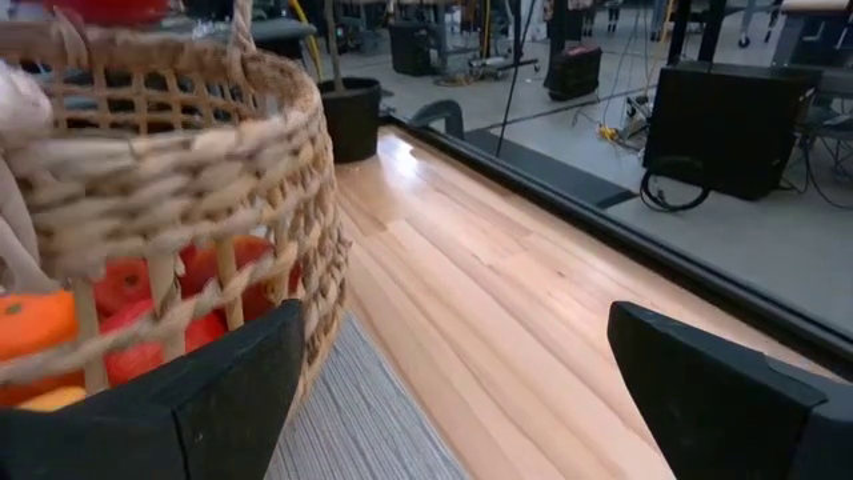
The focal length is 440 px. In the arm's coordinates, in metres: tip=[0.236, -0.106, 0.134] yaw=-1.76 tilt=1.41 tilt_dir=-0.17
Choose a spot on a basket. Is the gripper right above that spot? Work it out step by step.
Basket: at (137, 191)
Spot straight below the gripper: below the picture
Offset right in the picture ≈ -0.087 m
Offset up in the picture ≈ 0.022 m
Picture right, in the arm's axes = (cos(yaw), sin(yaw)) = (cos(-1.76), sin(-1.76)) = (-0.188, -0.982)
Picture up, in the arm's axes = (-sin(yaw), cos(yaw)) = (0.982, -0.188)
Move = offset right × picture right + offset up × picture up = -0.087 × (-0.188, -0.982) + 0.022 × (0.982, -0.188) = (0.038, 0.081) m
New position = tip + move = (0.236, -0.106) + (0.038, 0.081) = (0.274, -0.025) m
Distance to move = √(0.038² + 0.081²) = 0.089 m
Lined up (within 0.02 m)? 0.089 ≥ 0.02, so no
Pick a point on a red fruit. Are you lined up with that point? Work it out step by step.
Red fruit: at (131, 362)
Spot straight below the gripper: below the picture
Offset right in the picture ≈ -0.104 m
Offset up in the picture ≈ 0.011 m
Picture right, in the arm's axes = (cos(yaw), sin(yaw)) = (cos(-1.76), sin(-1.76)) = (-0.188, -0.982)
Picture up, in the arm's axes = (-sin(yaw), cos(yaw)) = (0.982, -0.188)
Move = offset right × picture right + offset up × picture up = -0.104 × (-0.188, -0.982) + 0.011 × (0.982, -0.188) = (0.030, 0.100) m
New position = tip + move = (0.236, -0.106) + (0.030, 0.100) = (0.266, -0.006) m
Distance to move = √(0.030² + 0.100²) = 0.104 m
Lined up (within 0.02 m)? 0.104 ≥ 0.02, so no
